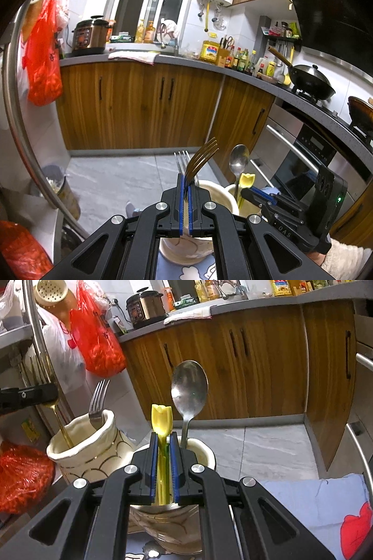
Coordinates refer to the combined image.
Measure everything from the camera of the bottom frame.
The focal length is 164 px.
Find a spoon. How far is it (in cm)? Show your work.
Pixel: (189, 388)
Opposite edges: (174, 404), (205, 404)
Span in pixels = 205 - 174 = 31 px
Real span ≈ 2.8 cm
Depth = focal length * real span / span in pixels = 164 * 2.8 / 31 = 14.8 cm
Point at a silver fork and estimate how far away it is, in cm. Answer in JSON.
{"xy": [98, 402], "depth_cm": 17.7}
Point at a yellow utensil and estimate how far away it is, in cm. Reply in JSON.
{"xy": [162, 426], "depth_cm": 13.2}
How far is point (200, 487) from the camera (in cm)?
6.9
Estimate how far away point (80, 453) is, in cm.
11.2
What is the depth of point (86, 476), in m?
0.118
